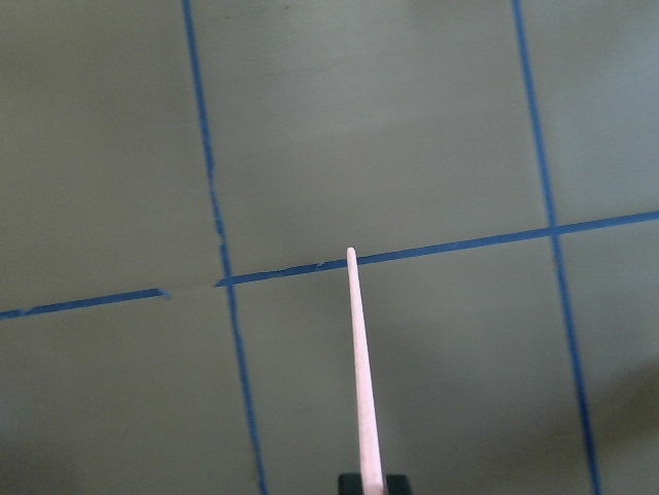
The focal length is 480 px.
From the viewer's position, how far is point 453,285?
571 mm

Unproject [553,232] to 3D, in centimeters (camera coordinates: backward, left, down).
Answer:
(-56.7, -26.5, -1.6)

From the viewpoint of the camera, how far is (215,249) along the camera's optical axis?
58.3 centimetres

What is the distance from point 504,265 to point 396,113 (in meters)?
0.221

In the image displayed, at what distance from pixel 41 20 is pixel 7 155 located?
0.172 metres

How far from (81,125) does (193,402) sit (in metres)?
0.368

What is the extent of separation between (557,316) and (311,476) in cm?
35.1

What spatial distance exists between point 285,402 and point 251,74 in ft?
1.306

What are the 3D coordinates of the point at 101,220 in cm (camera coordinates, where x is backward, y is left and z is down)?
(-59.2, 28.5, -3.2)

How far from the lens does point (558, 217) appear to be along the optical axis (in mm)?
567

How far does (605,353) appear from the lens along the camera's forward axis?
0.565 meters

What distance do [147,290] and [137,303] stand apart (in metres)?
0.021

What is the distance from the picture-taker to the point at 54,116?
586mm

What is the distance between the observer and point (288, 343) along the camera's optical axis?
1.896 feet

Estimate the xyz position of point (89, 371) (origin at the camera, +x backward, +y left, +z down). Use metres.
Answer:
(-0.594, 0.302, 0.157)

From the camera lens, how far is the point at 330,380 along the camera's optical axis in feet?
1.898

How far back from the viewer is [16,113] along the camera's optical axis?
0.588 m

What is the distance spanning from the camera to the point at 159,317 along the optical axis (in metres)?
0.589
